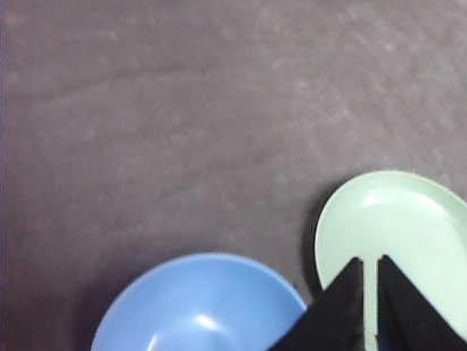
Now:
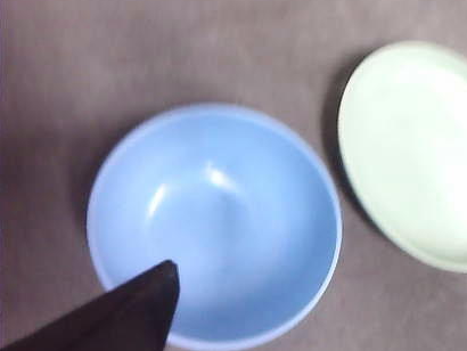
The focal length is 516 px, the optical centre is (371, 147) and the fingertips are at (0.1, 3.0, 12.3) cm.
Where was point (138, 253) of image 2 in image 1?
out of view
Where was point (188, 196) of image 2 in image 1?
[178, 341]
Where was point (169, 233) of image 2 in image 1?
out of view
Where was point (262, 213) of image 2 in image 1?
[246, 346]
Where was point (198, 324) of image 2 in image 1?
out of view
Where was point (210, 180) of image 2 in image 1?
[197, 323]
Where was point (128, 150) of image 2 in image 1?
[122, 306]
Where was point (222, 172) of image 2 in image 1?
[208, 313]
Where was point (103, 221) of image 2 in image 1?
out of view
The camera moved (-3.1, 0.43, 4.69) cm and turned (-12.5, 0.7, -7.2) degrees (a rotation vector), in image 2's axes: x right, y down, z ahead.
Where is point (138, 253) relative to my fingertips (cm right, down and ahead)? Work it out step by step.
Match in image 1: out of view, so can't triangulate
Depth ≈ 29.3 cm
Right of the camera = (x - centre x) · depth / focal length = (138 - 371) · 29.3 / 516 = -13.2 cm
Down from the camera = (y - centre y) · depth / focal length = (253 - 147) · 29.3 / 516 = 6.0 cm
Offset = (right, down, depth) - fingertips = (-13.2, 6.0, 29.3) - (0.1, 3.0, 12.3) = (-13.3, 3.0, 17.0) cm
Is that point where the fingertips would close? no
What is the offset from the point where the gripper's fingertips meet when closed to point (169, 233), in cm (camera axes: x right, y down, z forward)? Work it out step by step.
Match in image 1: out of view, so can't triangulate
Depth ≈ 31.5 cm
Right of the camera = (x - centre x) · depth / focal length = (169 - 371) · 31.5 / 516 = -12.3 cm
Down from the camera = (y - centre y) · depth / focal length = (233 - 147) · 31.5 / 516 = 5.2 cm
Offset = (right, down, depth) - fingertips = (-12.3, 5.2, 31.5) - (0.1, 3.0, 12.3) = (-12.4, 2.2, 19.2) cm
Is that point where the fingertips would close? no
